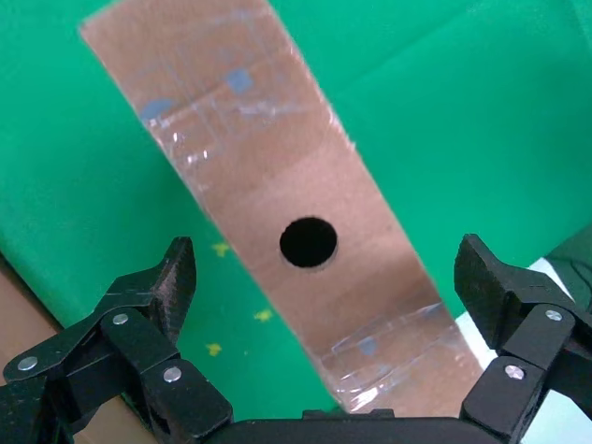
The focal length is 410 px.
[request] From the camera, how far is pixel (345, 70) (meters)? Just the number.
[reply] 0.367
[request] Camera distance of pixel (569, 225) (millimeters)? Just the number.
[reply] 460
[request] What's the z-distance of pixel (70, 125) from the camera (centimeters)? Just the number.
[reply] 33.2
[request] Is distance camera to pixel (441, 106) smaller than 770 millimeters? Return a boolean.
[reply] true
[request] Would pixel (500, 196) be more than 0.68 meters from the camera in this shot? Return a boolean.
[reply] false
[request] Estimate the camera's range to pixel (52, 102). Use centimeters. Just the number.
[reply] 32.6
